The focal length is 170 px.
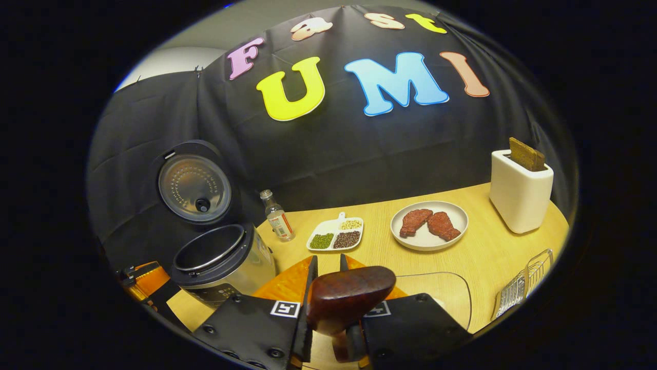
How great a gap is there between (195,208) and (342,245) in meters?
0.395

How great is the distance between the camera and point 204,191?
0.986ft

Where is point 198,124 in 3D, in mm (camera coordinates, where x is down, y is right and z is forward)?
(-431, -781, 664)

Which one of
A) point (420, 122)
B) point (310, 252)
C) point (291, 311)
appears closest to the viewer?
point (291, 311)

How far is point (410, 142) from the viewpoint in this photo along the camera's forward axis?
539mm

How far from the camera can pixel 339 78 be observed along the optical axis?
0.512 m

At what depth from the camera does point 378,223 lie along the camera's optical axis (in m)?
0.484

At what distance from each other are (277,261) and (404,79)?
839 millimetres

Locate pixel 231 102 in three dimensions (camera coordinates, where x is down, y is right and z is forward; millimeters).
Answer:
(-517, -527, 637)

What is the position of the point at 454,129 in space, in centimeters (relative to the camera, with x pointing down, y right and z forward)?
(-26.2, 48.5, 46.9)

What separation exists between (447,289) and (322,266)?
11.22 inches

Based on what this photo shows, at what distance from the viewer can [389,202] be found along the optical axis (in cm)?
60.9

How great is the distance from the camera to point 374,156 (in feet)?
1.948

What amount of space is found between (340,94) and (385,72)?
21.4cm

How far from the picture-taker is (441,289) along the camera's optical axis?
183 mm

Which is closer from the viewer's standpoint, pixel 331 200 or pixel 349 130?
pixel 349 130

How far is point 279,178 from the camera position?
0.721 meters

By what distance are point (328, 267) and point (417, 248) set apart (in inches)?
8.11

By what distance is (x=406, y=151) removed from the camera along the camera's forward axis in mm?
554

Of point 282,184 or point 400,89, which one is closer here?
point 400,89

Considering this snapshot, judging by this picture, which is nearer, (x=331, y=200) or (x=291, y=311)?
(x=291, y=311)

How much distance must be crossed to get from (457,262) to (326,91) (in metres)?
0.730

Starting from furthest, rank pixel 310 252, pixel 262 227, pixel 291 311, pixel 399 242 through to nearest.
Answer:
pixel 262 227 > pixel 310 252 > pixel 399 242 > pixel 291 311
